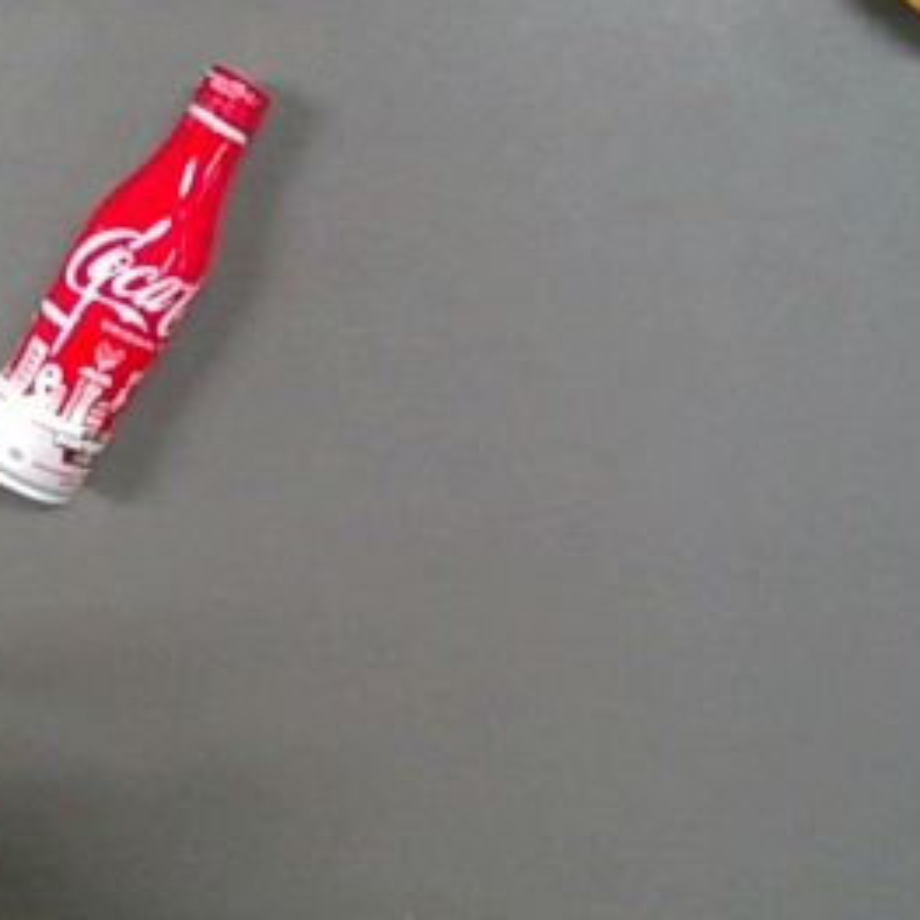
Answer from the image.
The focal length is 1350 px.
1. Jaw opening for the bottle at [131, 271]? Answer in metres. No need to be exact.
0.05 m
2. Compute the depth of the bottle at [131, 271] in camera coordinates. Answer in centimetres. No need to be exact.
53 cm
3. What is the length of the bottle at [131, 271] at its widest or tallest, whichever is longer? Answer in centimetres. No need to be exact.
19 cm
